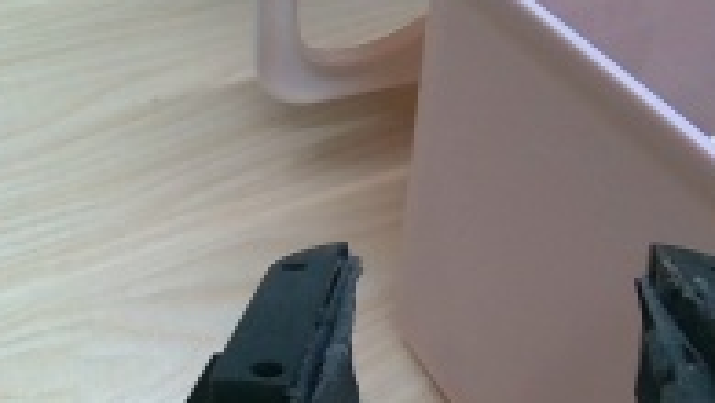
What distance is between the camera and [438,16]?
0.171 m

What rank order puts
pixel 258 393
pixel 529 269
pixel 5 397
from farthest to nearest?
pixel 5 397 > pixel 529 269 > pixel 258 393

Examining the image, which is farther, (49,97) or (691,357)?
(49,97)

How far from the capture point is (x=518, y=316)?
176 mm

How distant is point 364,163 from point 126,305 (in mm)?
105

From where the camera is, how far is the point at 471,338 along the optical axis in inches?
7.85

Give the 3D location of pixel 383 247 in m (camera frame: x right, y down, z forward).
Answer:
(0.009, 0.016, 0.273)

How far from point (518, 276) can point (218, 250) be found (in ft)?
0.412

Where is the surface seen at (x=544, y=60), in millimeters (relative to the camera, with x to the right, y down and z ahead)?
(33, -25, 141)

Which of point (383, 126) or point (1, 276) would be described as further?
point (383, 126)

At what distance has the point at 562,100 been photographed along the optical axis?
140 mm

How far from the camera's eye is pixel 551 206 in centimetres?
15.3

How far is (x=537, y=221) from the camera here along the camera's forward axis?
159mm

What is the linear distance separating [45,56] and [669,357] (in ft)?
1.034

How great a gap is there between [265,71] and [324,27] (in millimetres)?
100

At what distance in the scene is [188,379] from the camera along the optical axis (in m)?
0.228

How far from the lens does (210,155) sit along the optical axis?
0.999ft

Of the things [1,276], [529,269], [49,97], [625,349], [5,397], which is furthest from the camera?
[49,97]

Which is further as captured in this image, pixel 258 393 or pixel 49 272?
pixel 49 272

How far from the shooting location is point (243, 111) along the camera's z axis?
1.073ft

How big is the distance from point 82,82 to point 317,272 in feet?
0.874

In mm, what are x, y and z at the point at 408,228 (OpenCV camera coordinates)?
(14, 8, 214)

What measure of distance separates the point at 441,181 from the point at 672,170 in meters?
0.074
